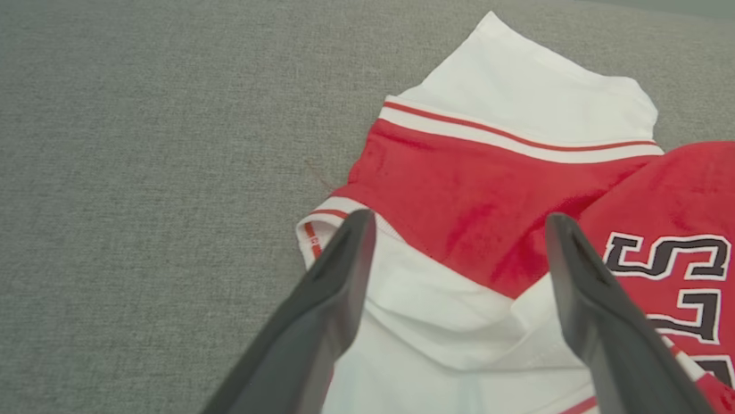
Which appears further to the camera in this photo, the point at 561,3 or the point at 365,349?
the point at 561,3

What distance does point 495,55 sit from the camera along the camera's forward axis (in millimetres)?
277

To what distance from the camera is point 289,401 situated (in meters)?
0.070

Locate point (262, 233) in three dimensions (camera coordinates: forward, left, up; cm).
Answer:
(20.9, 4.7, -1.2)

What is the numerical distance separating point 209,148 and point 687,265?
243 mm

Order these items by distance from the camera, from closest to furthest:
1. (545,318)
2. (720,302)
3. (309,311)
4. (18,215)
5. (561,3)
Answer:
1. (309,311)
2. (545,318)
3. (720,302)
4. (18,215)
5. (561,3)

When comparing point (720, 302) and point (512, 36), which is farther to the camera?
point (512, 36)

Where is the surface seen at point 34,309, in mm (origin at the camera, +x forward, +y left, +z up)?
(193, 132, -41)

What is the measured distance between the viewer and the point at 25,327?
0.619ft

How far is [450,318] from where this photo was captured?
0.553ft

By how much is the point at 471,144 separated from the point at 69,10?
0.270m

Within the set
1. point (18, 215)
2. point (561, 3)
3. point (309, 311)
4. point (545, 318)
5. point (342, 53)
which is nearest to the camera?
point (309, 311)

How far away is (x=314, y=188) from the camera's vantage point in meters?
0.222

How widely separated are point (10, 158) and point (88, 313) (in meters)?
0.099

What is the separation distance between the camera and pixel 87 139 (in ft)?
0.783

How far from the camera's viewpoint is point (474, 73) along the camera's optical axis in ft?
0.873

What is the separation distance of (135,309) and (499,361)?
0.147 m

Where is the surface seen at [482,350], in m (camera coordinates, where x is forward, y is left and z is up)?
(0.164, -0.044, -0.056)

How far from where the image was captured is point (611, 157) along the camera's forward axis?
22.0 cm

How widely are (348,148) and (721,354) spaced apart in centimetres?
20.2

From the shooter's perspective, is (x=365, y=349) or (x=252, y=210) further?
(x=252, y=210)

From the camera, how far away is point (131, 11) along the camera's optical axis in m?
0.300

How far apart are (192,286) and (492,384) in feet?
0.428
